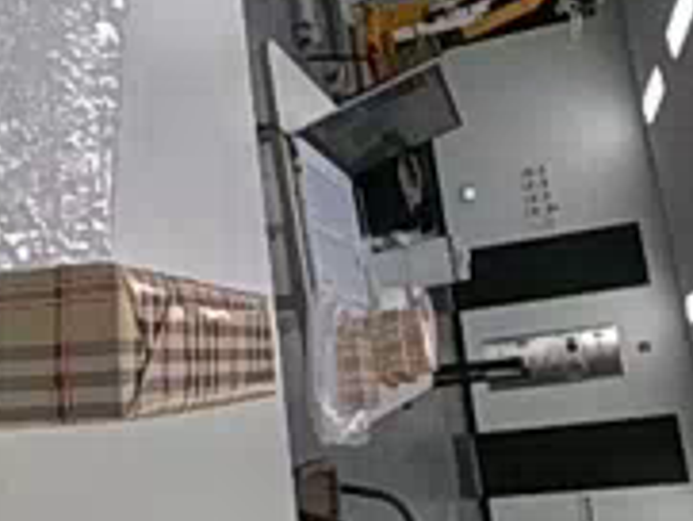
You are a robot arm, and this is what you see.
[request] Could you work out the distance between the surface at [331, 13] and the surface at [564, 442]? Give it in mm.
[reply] around 3809 millimetres
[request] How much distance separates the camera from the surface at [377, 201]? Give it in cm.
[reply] around 166.1 centimetres
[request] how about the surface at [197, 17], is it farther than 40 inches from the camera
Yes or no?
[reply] no
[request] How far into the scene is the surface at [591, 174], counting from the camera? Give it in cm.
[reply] around 666.9 centimetres
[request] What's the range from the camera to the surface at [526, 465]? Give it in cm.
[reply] around 672.7 centimetres
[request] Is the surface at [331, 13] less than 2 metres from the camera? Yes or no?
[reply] no
